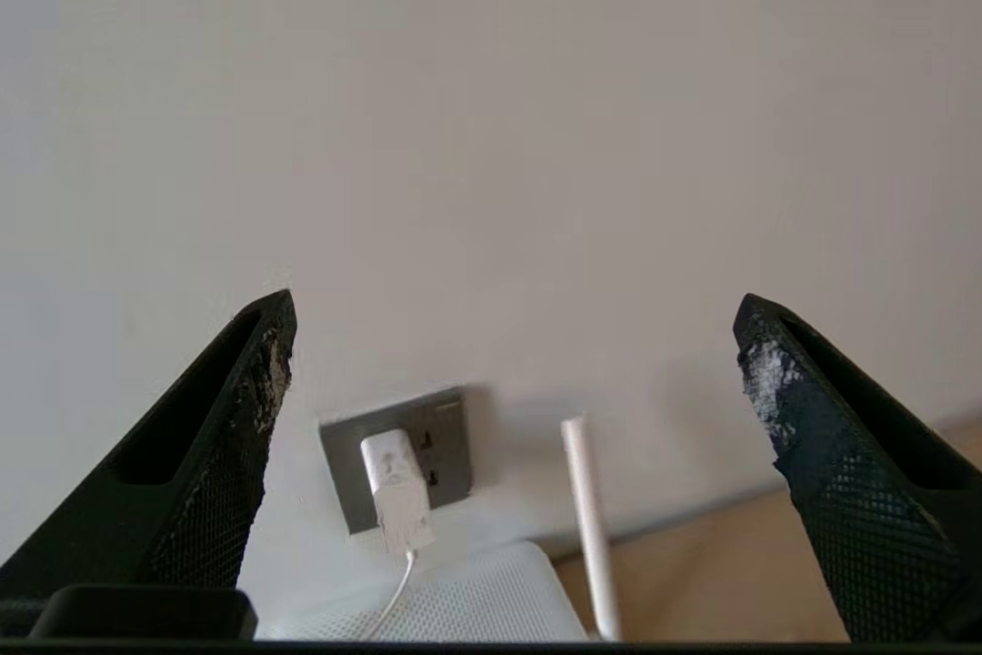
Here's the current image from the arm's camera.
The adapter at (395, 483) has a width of 3.0 cm.
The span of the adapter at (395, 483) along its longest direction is 7.2 cm.
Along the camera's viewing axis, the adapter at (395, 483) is 33.1 cm out.
